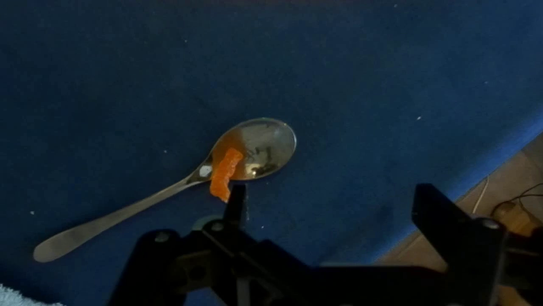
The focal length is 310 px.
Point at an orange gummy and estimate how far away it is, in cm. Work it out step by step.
Pixel: (223, 171)
Endpoints: (216, 196), (233, 148)
Size in pixels = sqrt((233 - 216)^2 + (196 - 148)^2) = 51 px
Actual size: about 3.1 cm
Distance from the camera = focal length * actual size / size in pixels = 310 * 3.1 / 51 = 18.8 cm
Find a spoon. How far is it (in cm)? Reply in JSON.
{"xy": [261, 137], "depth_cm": 18.8}
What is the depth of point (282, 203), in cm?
20.0
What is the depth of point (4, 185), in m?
0.191
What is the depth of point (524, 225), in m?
1.219
